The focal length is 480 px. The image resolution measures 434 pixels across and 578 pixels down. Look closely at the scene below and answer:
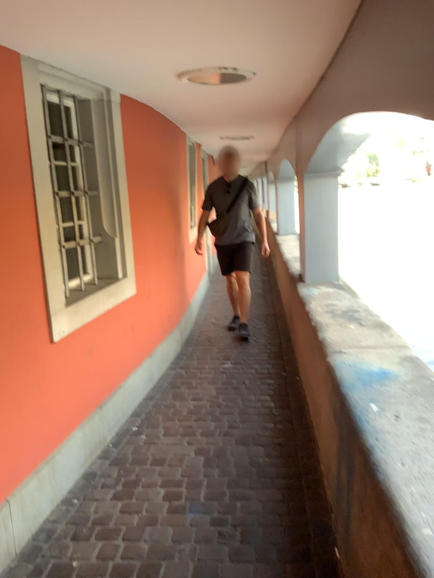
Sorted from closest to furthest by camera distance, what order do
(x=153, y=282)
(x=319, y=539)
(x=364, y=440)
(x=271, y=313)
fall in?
(x=364, y=440) → (x=319, y=539) → (x=153, y=282) → (x=271, y=313)

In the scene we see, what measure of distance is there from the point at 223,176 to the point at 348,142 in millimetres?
1768

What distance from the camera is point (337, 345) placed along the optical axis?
238 cm

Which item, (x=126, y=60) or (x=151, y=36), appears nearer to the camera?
(x=151, y=36)

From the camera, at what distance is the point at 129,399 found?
308 centimetres

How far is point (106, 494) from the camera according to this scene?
2301mm

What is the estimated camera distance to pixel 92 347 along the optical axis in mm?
2641

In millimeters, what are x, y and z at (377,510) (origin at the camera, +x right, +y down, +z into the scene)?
(421, 589, 1276)

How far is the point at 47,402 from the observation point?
220 centimetres

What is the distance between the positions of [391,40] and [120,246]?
2.17 metres

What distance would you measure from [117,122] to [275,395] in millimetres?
2022

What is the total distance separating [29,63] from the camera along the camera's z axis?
2.10 m

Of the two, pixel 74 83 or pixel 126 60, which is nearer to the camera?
pixel 126 60

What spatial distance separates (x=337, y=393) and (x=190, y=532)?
846 mm

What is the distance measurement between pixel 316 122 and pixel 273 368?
79.3 inches

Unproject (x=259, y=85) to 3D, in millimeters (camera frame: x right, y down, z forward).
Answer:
(226, -1082, 2592)

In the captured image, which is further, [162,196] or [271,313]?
[271,313]

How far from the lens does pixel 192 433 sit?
2.81 m

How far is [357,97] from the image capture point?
158cm

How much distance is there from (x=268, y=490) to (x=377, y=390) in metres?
0.79

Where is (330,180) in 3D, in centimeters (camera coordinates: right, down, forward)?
(85, -81, 367)

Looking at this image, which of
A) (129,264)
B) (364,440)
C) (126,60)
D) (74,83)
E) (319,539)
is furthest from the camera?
(129,264)

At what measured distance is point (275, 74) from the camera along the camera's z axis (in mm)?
2350
